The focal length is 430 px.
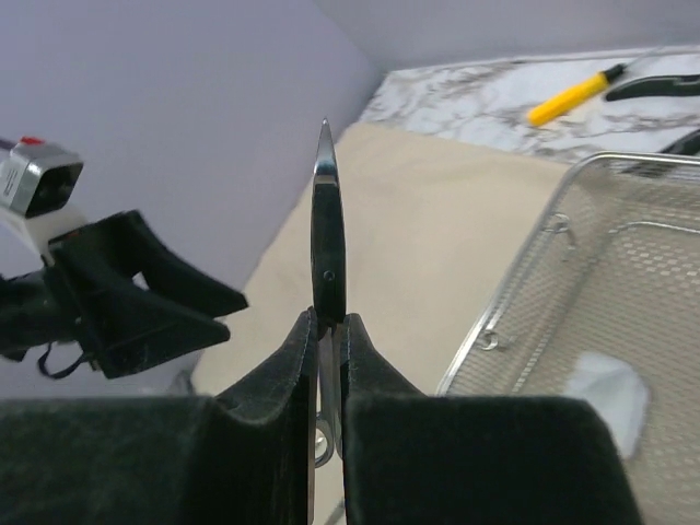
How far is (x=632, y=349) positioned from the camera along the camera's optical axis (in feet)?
1.039

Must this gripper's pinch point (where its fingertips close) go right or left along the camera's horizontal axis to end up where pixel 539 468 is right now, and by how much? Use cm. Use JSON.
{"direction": "right", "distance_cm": 1.9}

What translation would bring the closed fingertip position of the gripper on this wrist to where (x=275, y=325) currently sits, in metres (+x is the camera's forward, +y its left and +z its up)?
(0.553, 0.123, -0.078)

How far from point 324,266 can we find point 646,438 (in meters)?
0.278

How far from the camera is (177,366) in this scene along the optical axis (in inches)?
35.05

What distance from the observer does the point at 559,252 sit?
358 mm

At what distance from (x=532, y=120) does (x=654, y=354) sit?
0.292 metres

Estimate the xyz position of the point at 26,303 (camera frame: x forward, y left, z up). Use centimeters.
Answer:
(30.1, 23.3, -2.7)

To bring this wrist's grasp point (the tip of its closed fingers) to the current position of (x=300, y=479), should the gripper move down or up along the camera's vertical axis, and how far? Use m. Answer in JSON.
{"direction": "down", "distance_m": 0.022}

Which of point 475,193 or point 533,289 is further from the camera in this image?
point 475,193

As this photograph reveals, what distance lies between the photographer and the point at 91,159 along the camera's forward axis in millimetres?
696

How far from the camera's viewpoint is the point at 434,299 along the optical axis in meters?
0.479

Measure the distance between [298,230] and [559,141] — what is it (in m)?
0.475

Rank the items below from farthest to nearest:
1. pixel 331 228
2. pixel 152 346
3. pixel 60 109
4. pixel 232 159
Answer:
pixel 232 159 > pixel 60 109 > pixel 152 346 > pixel 331 228

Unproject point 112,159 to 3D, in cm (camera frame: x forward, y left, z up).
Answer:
(71.0, 40.4, 17.8)

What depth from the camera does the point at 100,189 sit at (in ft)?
2.351

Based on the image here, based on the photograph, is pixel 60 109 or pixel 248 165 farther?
pixel 248 165

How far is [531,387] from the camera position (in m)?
0.358

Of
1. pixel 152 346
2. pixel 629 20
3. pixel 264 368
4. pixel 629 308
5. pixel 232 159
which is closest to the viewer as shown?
pixel 264 368

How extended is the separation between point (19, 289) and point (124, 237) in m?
0.078

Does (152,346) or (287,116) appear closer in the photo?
(152,346)

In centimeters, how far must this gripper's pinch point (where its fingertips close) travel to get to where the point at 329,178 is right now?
4.9

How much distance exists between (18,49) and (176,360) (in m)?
0.588

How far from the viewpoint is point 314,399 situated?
10.5cm

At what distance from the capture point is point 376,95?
0.814 m

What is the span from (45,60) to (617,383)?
0.822 meters

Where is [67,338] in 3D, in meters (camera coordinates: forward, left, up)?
(0.311, 0.210, -0.053)
